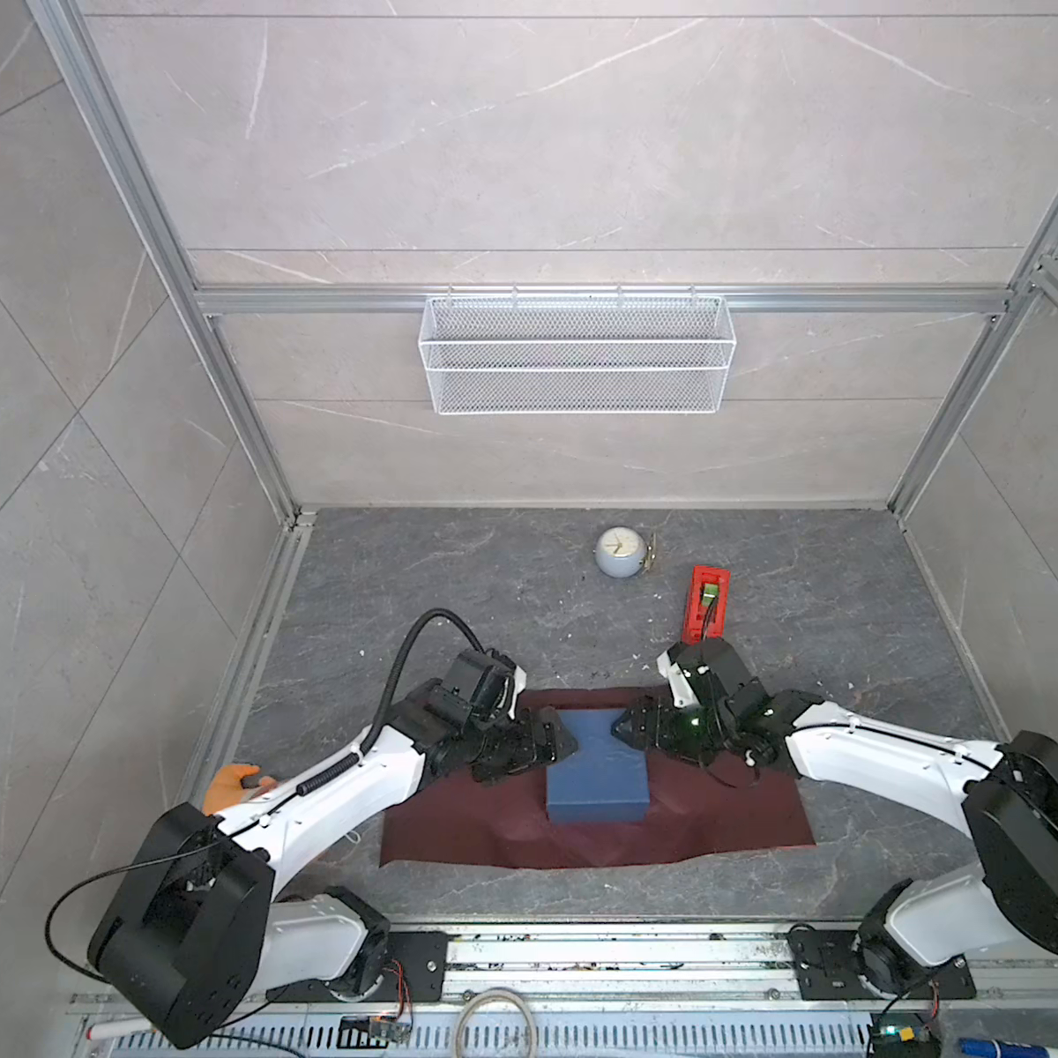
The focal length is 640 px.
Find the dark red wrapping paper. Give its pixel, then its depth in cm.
(635, 701), 79.9 cm
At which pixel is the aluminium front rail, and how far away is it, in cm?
(582, 991), 74.2 cm
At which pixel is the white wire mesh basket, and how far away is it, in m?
(468, 365), 0.952 m
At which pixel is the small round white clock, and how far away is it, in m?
(620, 551), 1.110 m
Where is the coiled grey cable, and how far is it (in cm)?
(470, 997), 72.6 cm
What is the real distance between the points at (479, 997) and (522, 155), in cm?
99.4
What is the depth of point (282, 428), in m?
1.125
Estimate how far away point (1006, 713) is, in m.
1.009
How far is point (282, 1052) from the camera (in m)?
0.700
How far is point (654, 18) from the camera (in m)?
0.696
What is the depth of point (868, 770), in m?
0.558
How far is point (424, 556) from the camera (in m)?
1.159
